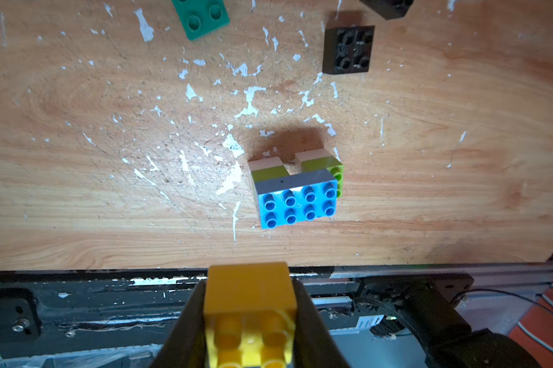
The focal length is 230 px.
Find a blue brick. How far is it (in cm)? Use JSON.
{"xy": [307, 191], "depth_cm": 17.4}
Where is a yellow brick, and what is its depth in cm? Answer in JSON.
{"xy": [249, 299], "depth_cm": 7.4}
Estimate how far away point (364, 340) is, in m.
0.39
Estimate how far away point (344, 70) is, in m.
0.18
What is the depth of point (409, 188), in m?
0.27
